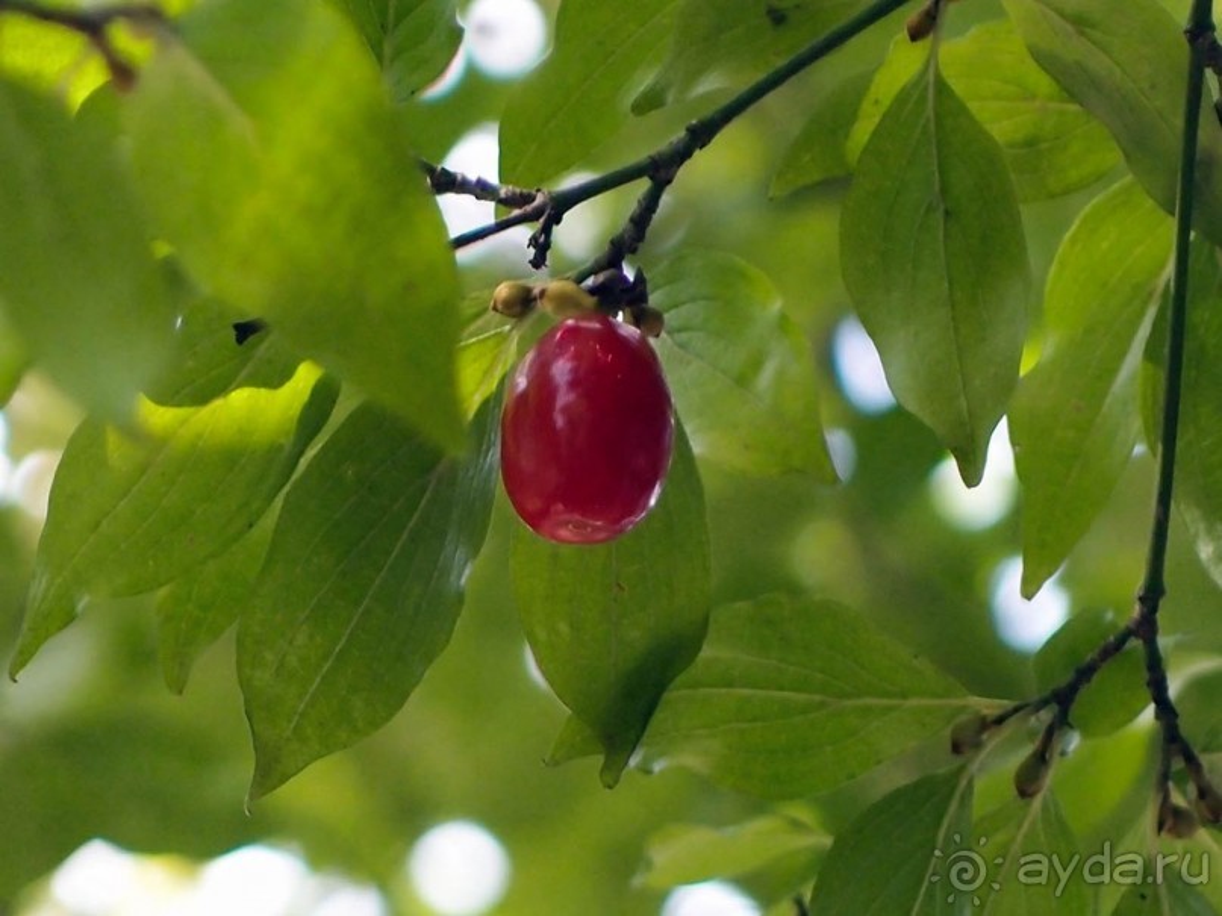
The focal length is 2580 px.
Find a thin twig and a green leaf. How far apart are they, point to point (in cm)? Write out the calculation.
Thin twig: at (476, 186), depth: about 23.0 cm
Green leaf: at (938, 264), depth: about 22.6 cm
Gap in the image plane: about 4.1 cm
Depth gap = 23.0 - 22.6 = 0.4 cm
Total distance = sqrt(gap in the image plane^2 + depth gap^2) = sqrt(4.1^2 + 0.4^2) = 4.1 cm
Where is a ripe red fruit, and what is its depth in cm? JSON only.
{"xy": [586, 432], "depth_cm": 21.4}
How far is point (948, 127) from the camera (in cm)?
23.4
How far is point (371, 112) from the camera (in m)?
0.163
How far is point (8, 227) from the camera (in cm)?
16.8
